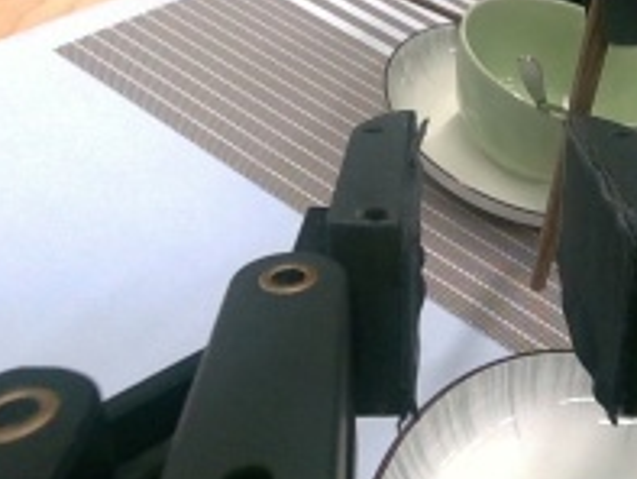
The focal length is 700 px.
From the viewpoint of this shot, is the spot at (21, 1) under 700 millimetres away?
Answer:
Yes.
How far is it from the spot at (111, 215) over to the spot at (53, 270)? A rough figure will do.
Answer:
About 37 millimetres apart.
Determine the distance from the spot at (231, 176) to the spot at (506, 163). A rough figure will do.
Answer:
About 145 millimetres.
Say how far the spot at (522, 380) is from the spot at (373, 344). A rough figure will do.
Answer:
Best guess: 199 millimetres.
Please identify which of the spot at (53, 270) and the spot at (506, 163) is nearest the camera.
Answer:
It's the spot at (53, 270).
